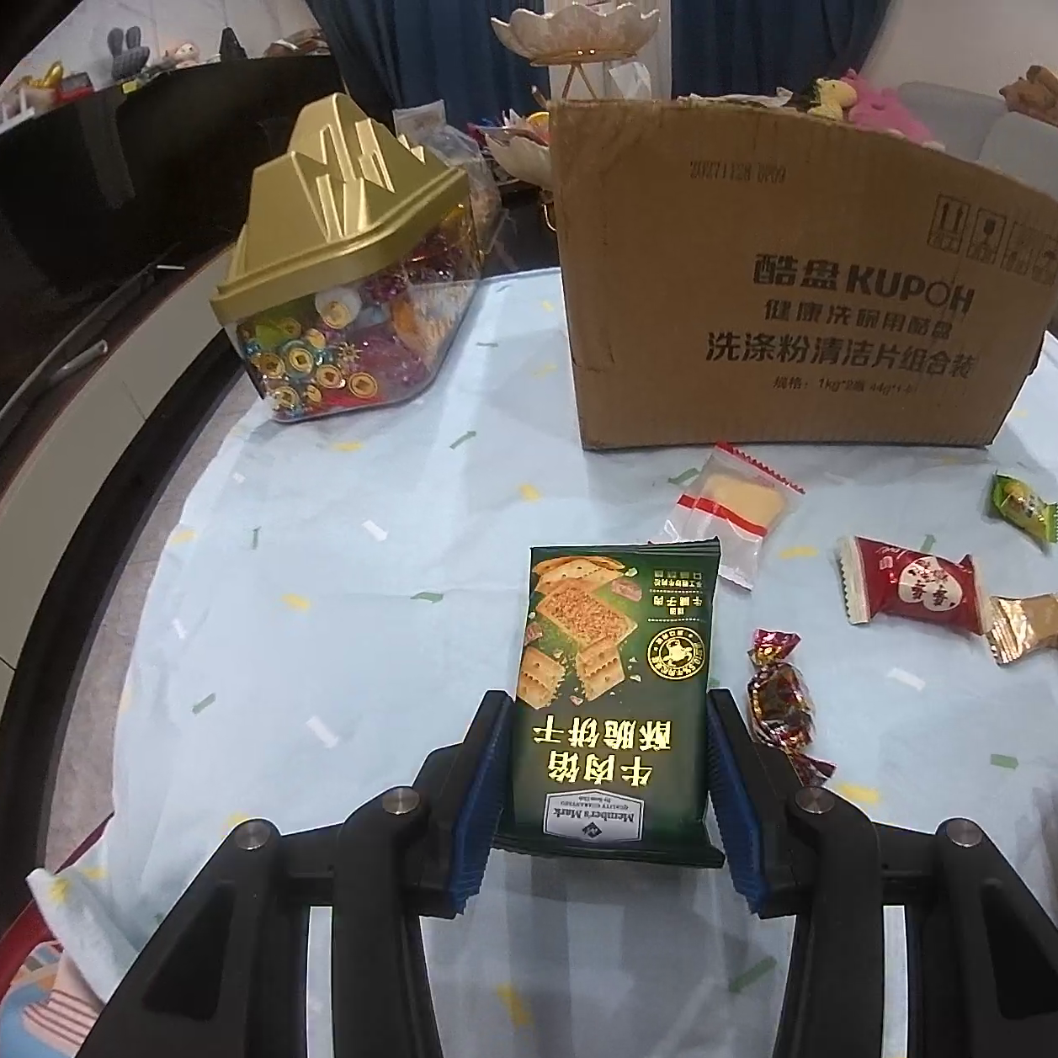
Tell me if the green cracker packet seen at [614, 670] would slide into a 7 centimetres opening without touching the sides. Return a boolean.
=> true
In three-dimensional space, how far apart are the red candy seen at [885, 579] and the green cracker packet seen at [614, 670]? Use cm. Leave out the unit.
=> 11
